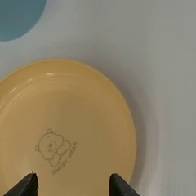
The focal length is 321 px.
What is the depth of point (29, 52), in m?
0.40
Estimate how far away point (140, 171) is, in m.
0.33
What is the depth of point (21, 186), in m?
0.13
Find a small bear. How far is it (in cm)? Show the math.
Location: (56, 151)
Endpoints: (40, 138), (62, 155)
Size in pixels = √((62 − 40)² + (155 − 138)²) = 28 px
Real size ≈ 3.3 cm
Distance = focal length × real size ÷ size in pixels = 321 × 3.3 ÷ 28 = 37.8 cm
